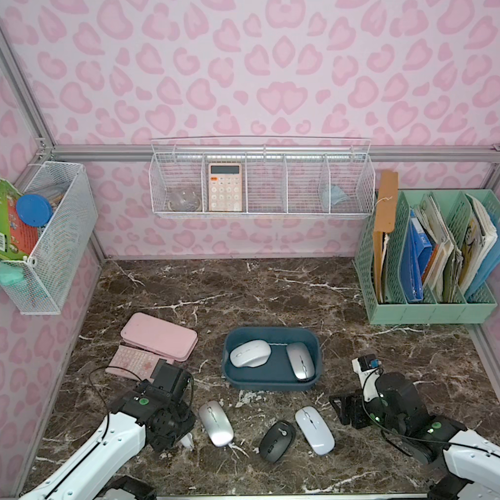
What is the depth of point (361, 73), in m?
0.851
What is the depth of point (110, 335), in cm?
104.4
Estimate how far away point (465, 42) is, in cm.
79.9
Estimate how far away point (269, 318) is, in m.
1.074
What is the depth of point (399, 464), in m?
0.820
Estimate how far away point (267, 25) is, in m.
0.781
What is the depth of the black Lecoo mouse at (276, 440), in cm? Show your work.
Actual size ≈ 9.5 cm
Edges: (265, 459), (286, 421)
Size in pixels = √((286 - 265)² + (459 - 421)²) = 43 px
Focal length ≈ 370 px
Depth = focal length × actual size / size in pixels = 370 × 9.5 / 43 = 81.7 cm
